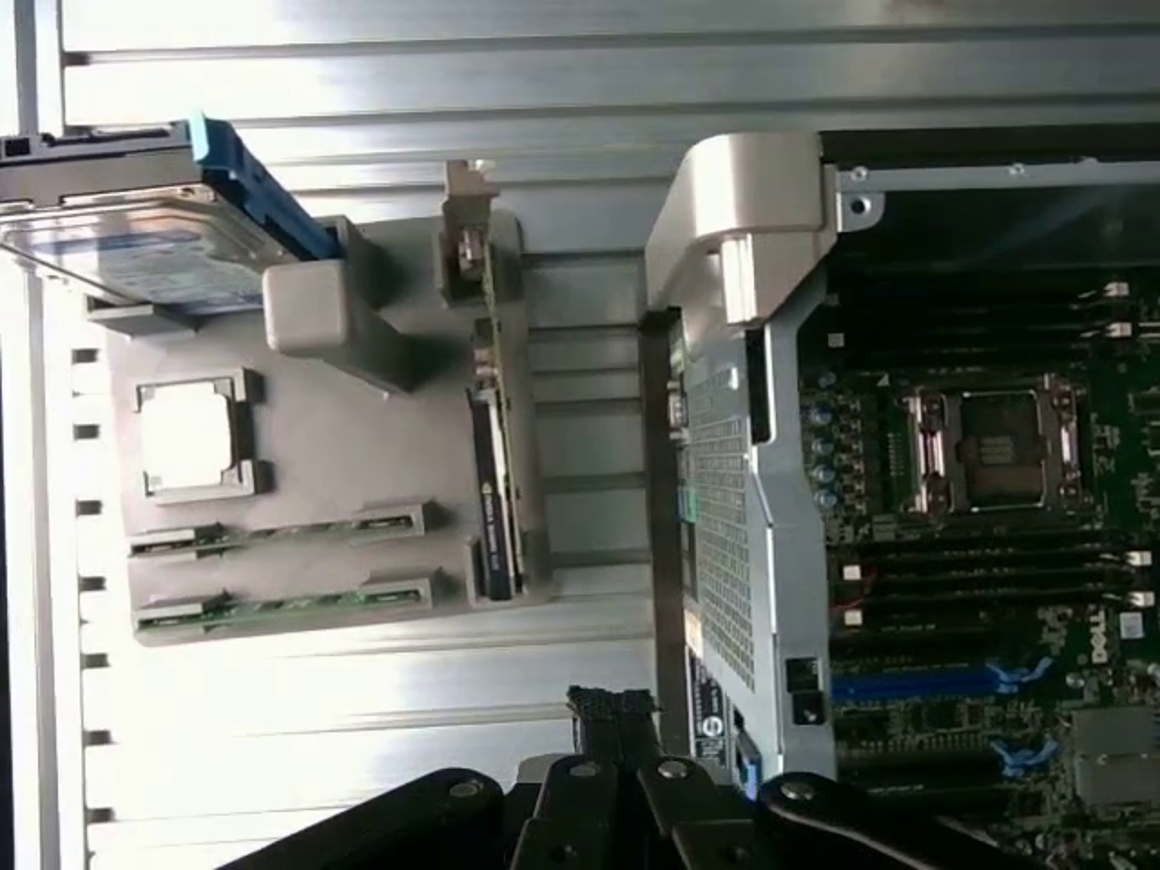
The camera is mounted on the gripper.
I'm curious how wide the processor socket at 997,448 is. Answer in inches. No need to be exact.
approx. 3 inches
How far from the camera would you say the processor socket at 997,448 is in inches? No need to be exact.
approx. 14 inches
Where along the depth axis is the motherboard, counting from the camera in inches? No need to be exact.
approx. 14 inches
how far between the motherboard at 981,408 and the processor socket at 997,448
Answer in inches. No need to be exact.
approx. 1 inch
